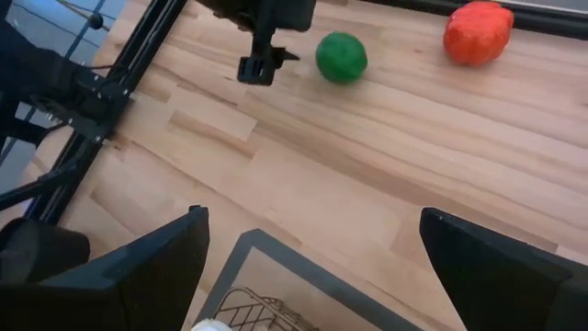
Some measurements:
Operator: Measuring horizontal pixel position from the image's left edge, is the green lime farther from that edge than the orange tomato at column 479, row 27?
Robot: No
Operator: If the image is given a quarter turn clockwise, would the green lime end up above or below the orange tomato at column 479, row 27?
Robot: Above
